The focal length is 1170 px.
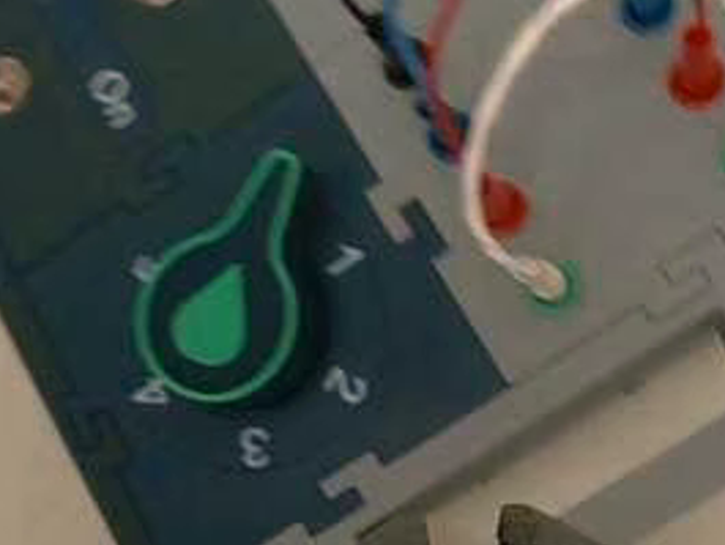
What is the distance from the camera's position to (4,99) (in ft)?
1.061

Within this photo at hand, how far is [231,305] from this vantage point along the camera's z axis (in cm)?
27.2

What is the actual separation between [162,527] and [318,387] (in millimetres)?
53

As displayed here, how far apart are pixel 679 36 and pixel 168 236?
0.136 metres

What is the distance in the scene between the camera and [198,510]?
0.943 ft

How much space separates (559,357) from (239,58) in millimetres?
114

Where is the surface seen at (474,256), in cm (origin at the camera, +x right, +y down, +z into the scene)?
(2.7, -0.4, 27.9)

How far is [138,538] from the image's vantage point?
0.291m

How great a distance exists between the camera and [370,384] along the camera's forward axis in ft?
0.921

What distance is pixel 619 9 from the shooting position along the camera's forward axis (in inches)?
11.06

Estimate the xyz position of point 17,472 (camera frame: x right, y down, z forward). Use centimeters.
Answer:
(-11.9, 6.9, 40.1)

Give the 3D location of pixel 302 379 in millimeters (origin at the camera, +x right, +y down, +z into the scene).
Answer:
(-14, 26, 281)

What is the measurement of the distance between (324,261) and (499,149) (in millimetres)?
51

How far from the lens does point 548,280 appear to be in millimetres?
265

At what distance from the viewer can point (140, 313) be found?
0.916 feet

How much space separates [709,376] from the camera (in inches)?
13.43

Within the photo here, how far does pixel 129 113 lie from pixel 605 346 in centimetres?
13.9
